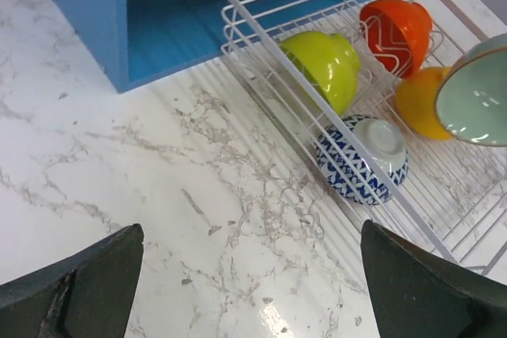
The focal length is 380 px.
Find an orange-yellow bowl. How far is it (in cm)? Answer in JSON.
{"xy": [417, 102], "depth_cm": 50.5}
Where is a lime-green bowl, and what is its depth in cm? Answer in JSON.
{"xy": [323, 63], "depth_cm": 39.6}
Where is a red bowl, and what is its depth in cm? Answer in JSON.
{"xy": [397, 34], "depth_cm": 47.6}
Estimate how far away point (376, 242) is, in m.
0.13
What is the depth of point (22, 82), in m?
0.42
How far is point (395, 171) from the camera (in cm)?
41.7
